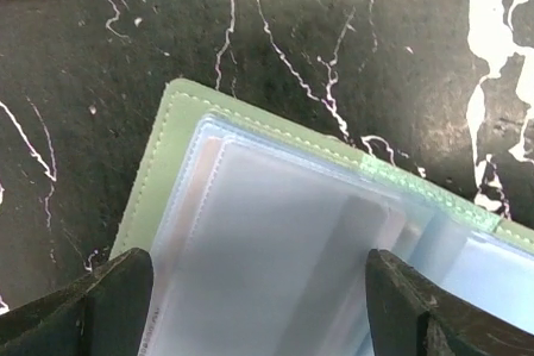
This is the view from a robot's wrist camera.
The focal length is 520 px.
the card holder at 264,206 approach depth from the fingertips - 1.6cm.
lateral gap from the jaws to the card holder at 264,206 - 0.3cm to the right.
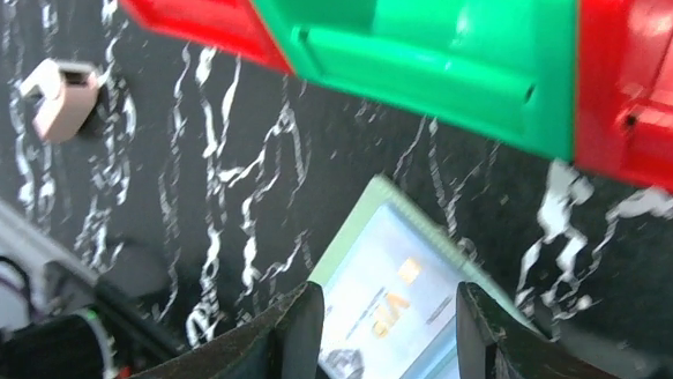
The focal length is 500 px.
the small pinkish-white clip at 62,81 approach depth from the fingertips - 21.4cm.
lateral gap from the jaws to the small pinkish-white clip at 62,81 - 22.5cm to the left.
